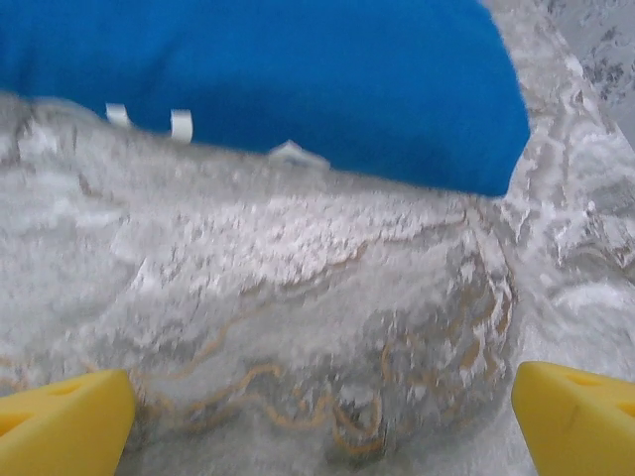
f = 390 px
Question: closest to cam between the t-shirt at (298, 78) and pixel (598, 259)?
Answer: That would be the t-shirt at (298, 78).

